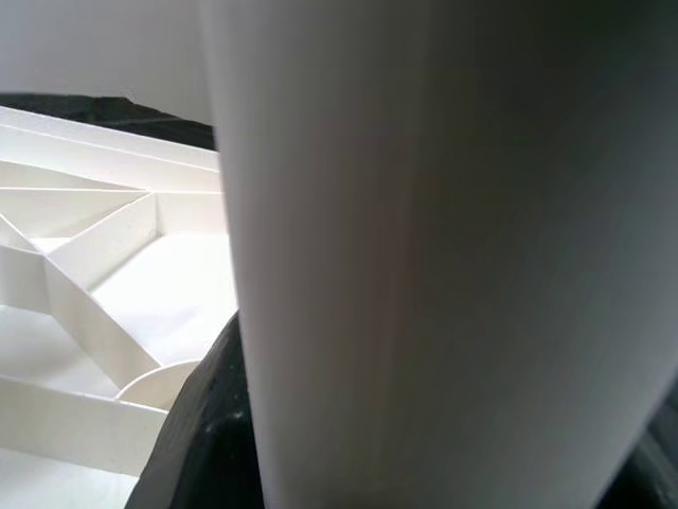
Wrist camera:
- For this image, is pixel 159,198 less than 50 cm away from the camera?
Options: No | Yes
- Yes
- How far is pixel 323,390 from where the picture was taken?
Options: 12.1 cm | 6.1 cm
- 6.1 cm
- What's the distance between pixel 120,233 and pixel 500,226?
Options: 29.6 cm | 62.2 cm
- 29.6 cm
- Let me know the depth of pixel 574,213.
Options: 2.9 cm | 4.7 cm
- 4.7 cm
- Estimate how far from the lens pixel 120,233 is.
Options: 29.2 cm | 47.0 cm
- 29.2 cm
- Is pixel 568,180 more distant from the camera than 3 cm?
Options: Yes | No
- Yes
